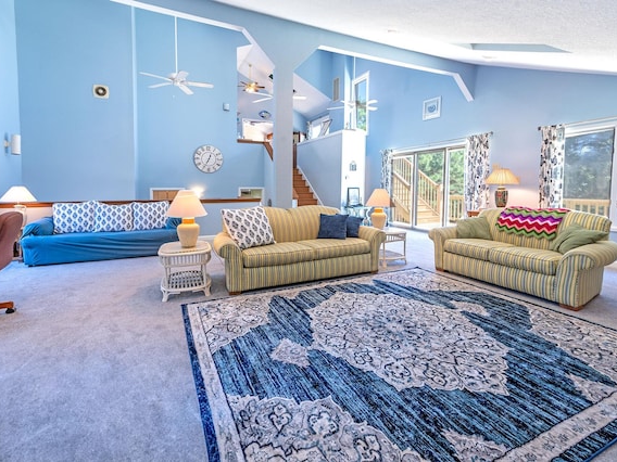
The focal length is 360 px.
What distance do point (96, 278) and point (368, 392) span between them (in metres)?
3.89

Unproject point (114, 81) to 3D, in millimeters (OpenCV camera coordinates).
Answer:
(-3820, -2948, 7254)

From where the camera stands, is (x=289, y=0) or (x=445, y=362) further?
(x=289, y=0)

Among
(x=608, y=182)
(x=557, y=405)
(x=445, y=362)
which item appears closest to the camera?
(x=557, y=405)

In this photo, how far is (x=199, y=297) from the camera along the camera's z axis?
3.73m

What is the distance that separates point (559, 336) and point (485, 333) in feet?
1.85

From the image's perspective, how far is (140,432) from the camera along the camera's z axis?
1.72 meters

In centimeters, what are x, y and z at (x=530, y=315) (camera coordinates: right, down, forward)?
(198, 75, 317)

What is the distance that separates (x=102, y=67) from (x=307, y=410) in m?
7.78

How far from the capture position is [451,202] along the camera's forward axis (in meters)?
8.24

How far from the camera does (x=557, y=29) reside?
3.35 meters

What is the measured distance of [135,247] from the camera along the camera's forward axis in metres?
5.69

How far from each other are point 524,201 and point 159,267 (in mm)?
6093

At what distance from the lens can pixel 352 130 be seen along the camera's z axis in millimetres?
9059

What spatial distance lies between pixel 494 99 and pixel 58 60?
26.8 feet

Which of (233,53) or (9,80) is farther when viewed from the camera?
(233,53)

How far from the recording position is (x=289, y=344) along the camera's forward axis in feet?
8.58

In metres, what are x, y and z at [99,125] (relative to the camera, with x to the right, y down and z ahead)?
(-4.10, -2.08, 7.23)

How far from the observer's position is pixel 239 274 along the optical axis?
3.77 meters

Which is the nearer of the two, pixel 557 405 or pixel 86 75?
pixel 557 405

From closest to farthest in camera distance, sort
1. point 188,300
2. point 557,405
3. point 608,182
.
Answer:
point 557,405, point 188,300, point 608,182

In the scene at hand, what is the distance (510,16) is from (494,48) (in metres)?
1.65

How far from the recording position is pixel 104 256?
551 centimetres
